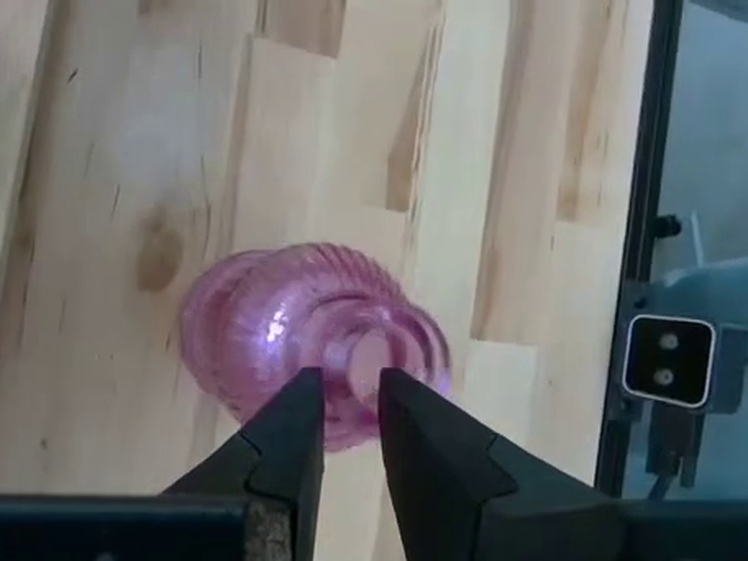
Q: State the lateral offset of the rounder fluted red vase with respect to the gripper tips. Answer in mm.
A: left: 14 millimeters
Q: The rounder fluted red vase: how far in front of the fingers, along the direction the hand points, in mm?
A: 23 millimeters
